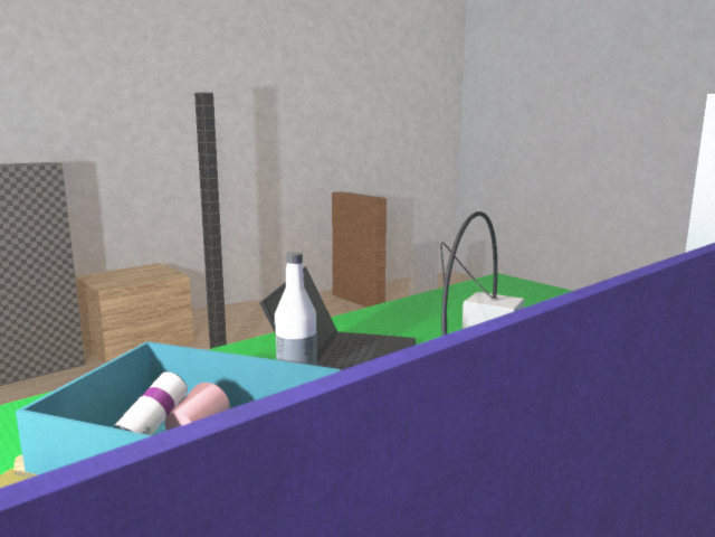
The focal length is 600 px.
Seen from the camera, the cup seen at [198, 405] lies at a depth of 1009 mm.
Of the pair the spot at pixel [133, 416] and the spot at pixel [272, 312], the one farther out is the spot at pixel [272, 312].
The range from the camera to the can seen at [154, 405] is 966 mm.
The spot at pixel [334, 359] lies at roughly 1351 mm from the camera.
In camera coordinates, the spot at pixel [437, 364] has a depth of 468 mm.
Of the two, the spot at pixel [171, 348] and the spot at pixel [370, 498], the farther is the spot at pixel [171, 348].
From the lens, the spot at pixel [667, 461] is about 862 mm away.
